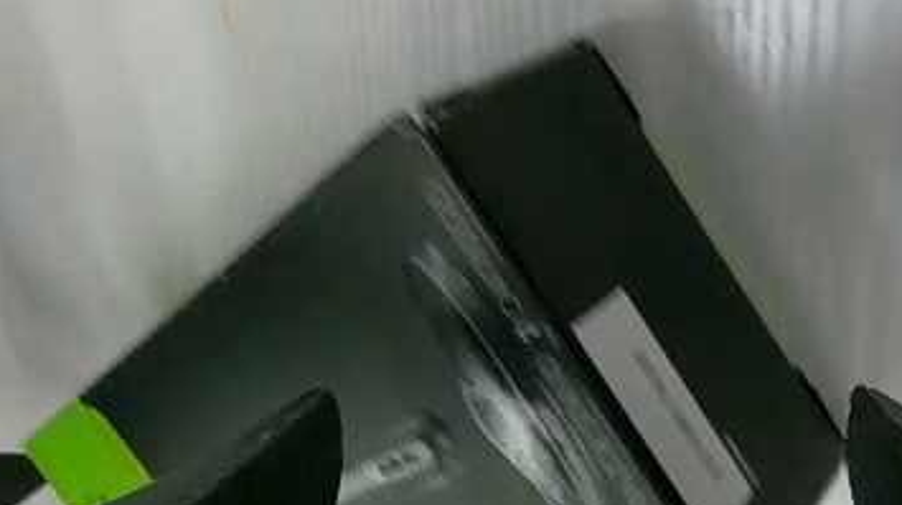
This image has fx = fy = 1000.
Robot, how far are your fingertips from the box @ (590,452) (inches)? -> 0.3 inches
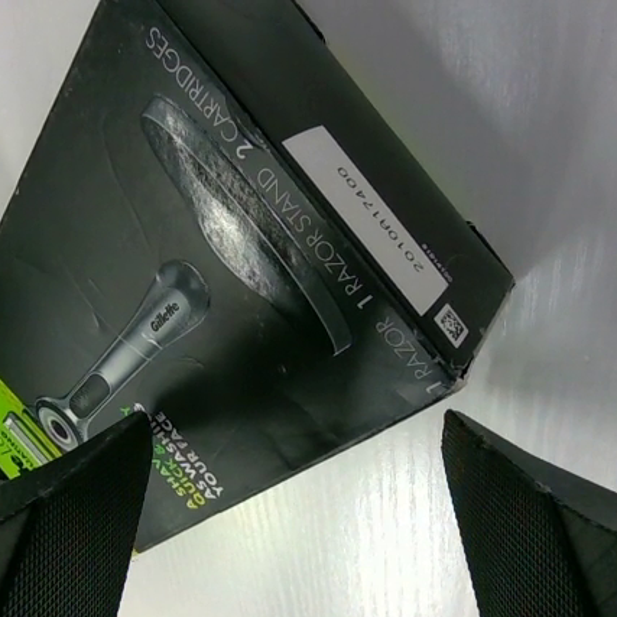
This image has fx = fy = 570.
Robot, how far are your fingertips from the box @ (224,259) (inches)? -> 2.2 inches
